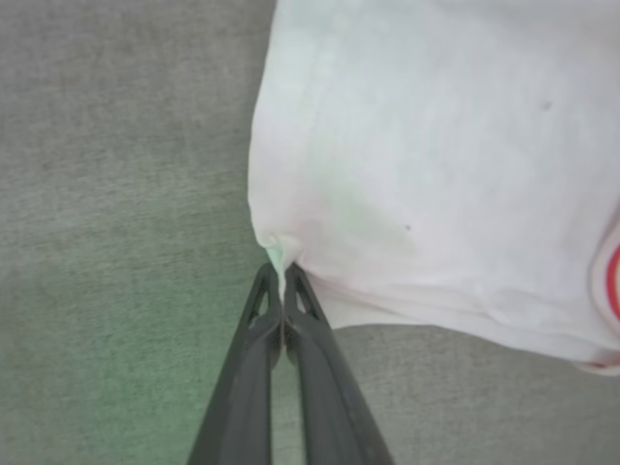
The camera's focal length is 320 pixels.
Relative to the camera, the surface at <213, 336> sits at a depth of 4 inches.
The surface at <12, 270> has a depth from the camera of 4 inches.
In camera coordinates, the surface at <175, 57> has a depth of 4 inches.
